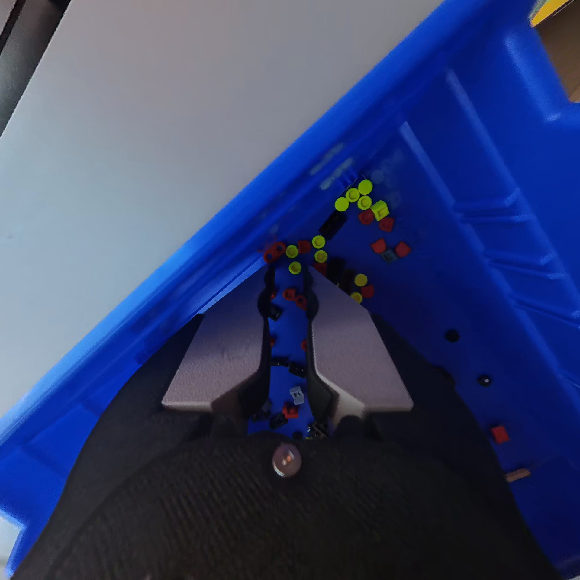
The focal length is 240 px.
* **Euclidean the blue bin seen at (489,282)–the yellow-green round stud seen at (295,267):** 0.099 meters
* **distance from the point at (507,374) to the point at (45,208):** 0.321 meters
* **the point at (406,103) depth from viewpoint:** 0.068 meters
